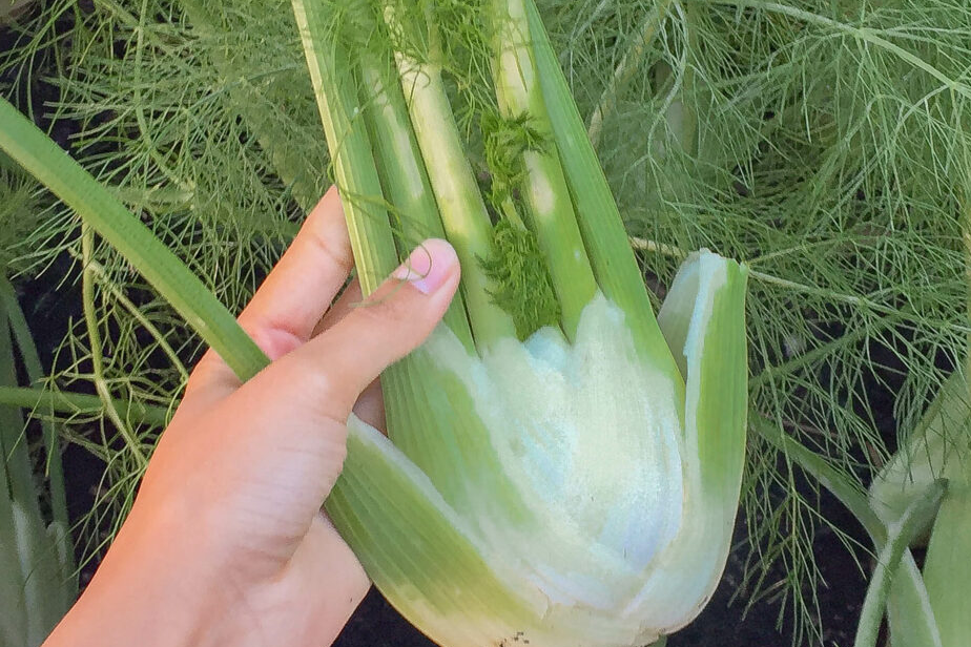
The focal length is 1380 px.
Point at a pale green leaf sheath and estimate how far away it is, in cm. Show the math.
Location: (560, 485)
Endpoints: (403, 610), (742, 345)
Size in the image = sqrt((742 - 403)^2 + (610 - 345)^2) = 430 px
Real size: about 10.1 cm
Distance = focal length * real size / size in the image = 1380 * 10.1 / 430 = 32.4 cm
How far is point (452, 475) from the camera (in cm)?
32.0
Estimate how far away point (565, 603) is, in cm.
32.1
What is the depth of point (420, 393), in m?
0.319
